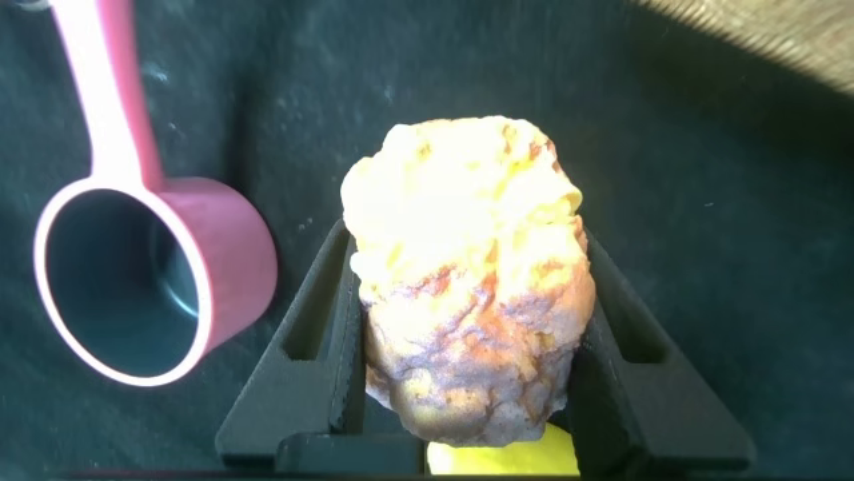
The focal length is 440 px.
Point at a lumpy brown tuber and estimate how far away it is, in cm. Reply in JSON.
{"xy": [467, 274], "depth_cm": 9.3}
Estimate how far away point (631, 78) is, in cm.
15.3
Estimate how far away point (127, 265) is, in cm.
21.5
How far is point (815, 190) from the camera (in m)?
0.15
